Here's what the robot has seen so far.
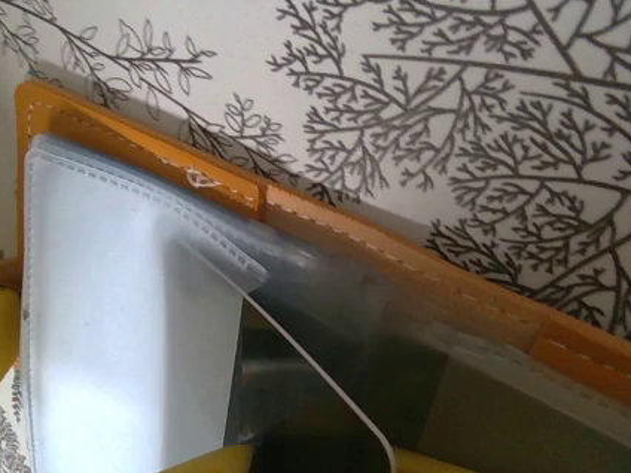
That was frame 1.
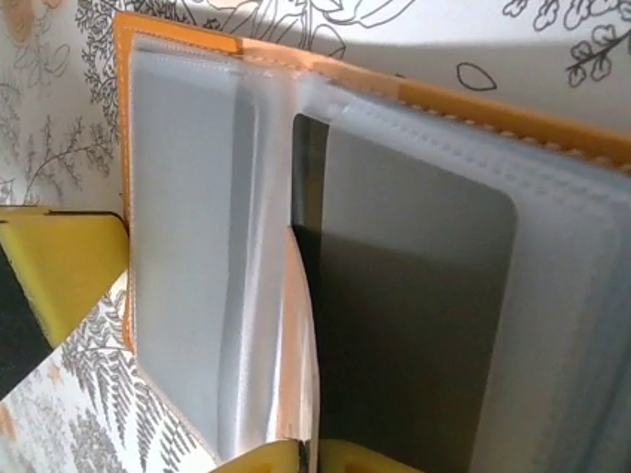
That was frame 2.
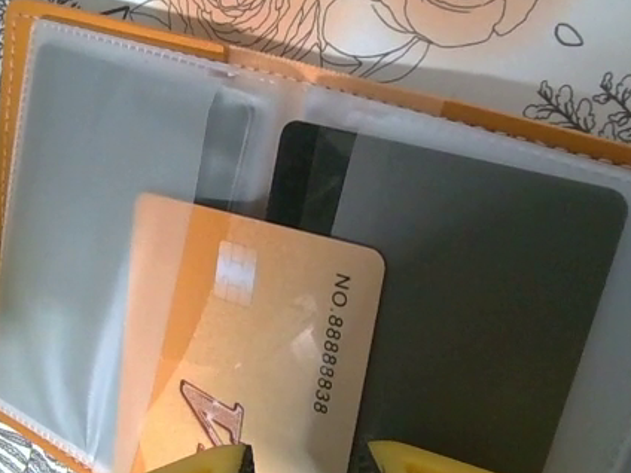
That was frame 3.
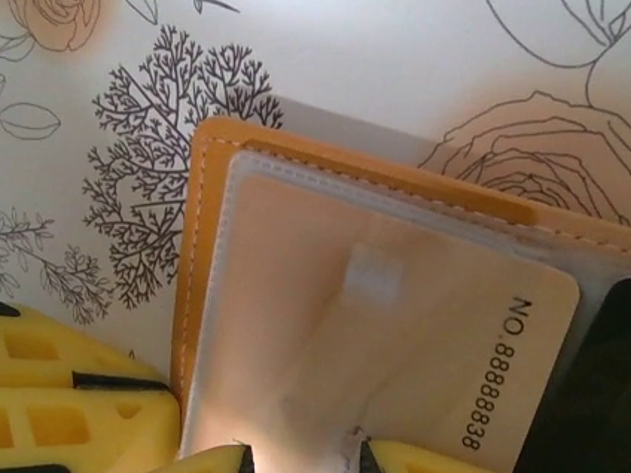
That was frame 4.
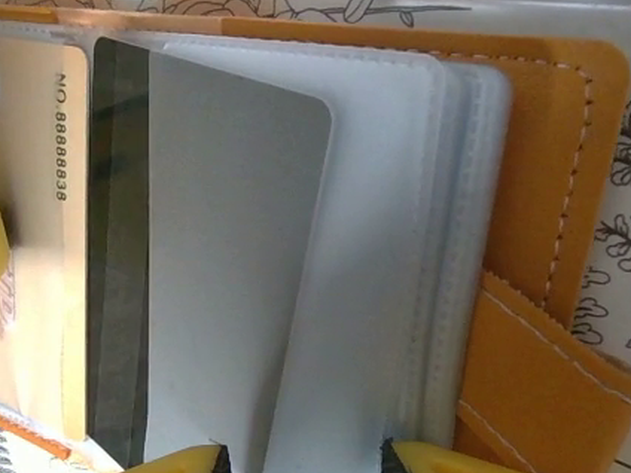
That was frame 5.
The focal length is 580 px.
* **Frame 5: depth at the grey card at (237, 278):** 94 millimeters
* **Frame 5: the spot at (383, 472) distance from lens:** 90 millimeters
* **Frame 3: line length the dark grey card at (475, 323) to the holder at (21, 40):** 113 millimeters
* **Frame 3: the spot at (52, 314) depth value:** 129 millimeters
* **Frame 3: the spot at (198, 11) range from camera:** 116 millimeters
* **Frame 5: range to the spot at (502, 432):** 81 millimeters
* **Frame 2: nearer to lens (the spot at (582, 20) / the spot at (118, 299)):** The spot at (582, 20)
